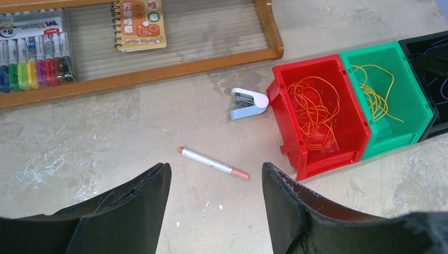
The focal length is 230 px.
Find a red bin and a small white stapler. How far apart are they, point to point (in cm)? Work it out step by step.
Red bin: at (339, 153), depth ≈ 37.0 cm
Small white stapler: at (252, 100), depth ≈ 39.6 cm
Difference in the image plane ≈ 16.6 cm
Depth difference = 39.6 − 37.0 = 2.6 cm
Straight-line distance = √(difference in the image plane² + depth difference²) = √(16.6² + 2.6²) = 16.8 cm
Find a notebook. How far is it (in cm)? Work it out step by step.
Pixel: (137, 14)
Opposite edges: (113, 27), (163, 21)
Size in pixels = √((163 − 113)² + (27 − 21)²) = 50 px
Real size ≈ 8.4 cm
Distance from the camera = focal length × real size / size in pixels = 230 × 8.4 / 50 = 38.6 cm
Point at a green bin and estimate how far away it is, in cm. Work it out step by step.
Pixel: (405, 106)
Opposite edges: (378, 45), (399, 147)
Size in pixels = √((399 − 378)² + (147 − 45)²) = 104 px
Real size ≈ 18.1 cm
Distance from the camera = focal length × real size / size in pixels = 230 × 18.1 / 104 = 40.0 cm
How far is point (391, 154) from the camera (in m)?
0.43
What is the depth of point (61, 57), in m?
0.35
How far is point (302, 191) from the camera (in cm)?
9.4
